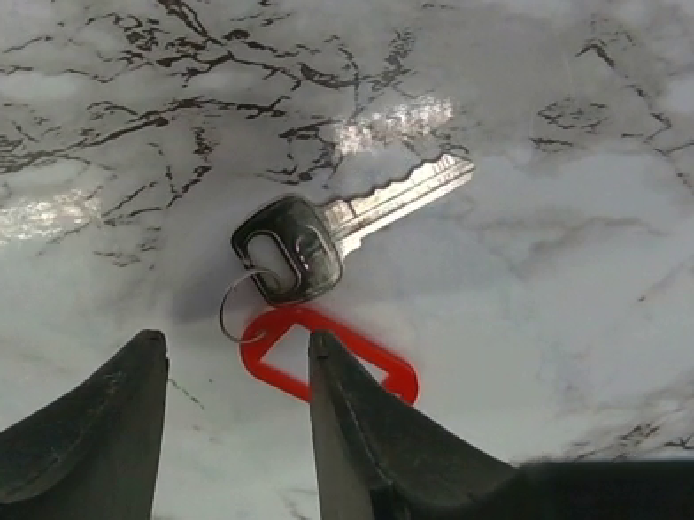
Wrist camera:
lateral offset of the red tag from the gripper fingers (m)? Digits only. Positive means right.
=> 0.007
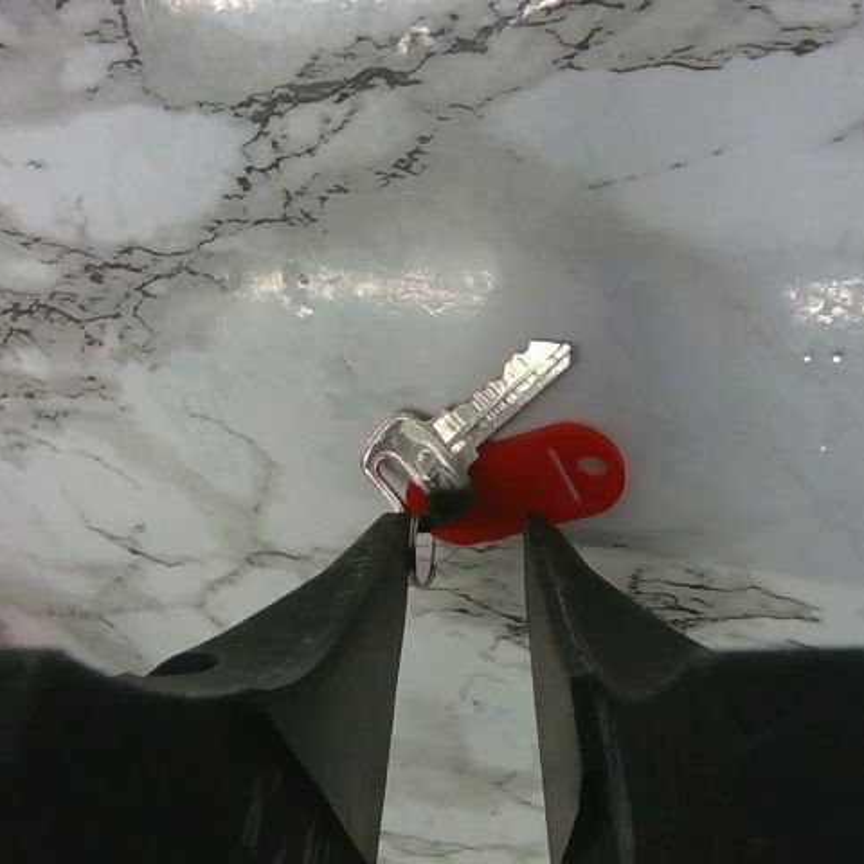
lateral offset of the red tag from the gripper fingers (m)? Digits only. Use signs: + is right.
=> 0.020
